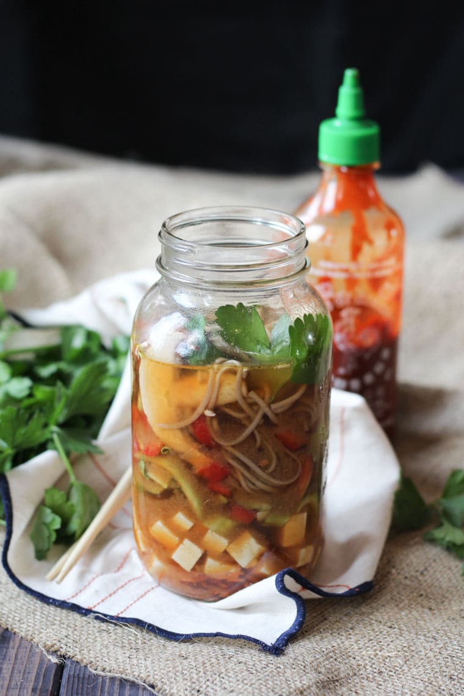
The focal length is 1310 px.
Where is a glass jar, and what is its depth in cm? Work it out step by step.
Pixel: (229, 402)
Endpoints: (220, 597), (237, 207)
Span in pixels = √((237 − 220)² + (597 − 207)²) = 390 px
Physical span ≈ 18.6 cm
Distance from the camera = focal length × physical span ÷ span in pixels = 1310 × 18.6 ÷ 390 = 62.5 cm
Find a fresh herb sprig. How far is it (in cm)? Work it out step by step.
Pixel: (63, 511)
Endpoints: (41, 560), (65, 452)
Span in pixels = √((65 − 41)² + (560 − 452)²) = 111 px
Physical span ≈ 5.8 cm
Distance from the camera = focal length × physical span ÷ span in pixels = 1310 × 5.8 ÷ 111 = 68.5 cm
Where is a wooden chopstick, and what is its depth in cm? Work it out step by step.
Pixel: (94, 527)
Endpoints: (54, 579), (131, 467)
Span in pixels = √((131 − 54)² + (579 − 467)²) = 136 px
Physical span ≈ 7.1 cm
Distance from the camera = focal length × physical span ÷ span in pixels = 1310 × 7.1 ÷ 136 = 68.4 cm
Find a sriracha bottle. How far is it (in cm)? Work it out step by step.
Pixel: (357, 254)
Endpoints: (345, 71), (390, 433)
Span in pixels = √((390 − 345)² + (433 − 71)²) = 365 px
Physical span ≈ 21.2 cm
Distance from the camera = focal length × physical span ÷ span in pixels = 1310 × 21.2 ÷ 365 = 76.1 cm
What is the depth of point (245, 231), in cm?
67.0
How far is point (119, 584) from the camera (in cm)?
66.2
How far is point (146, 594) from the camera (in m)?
0.654
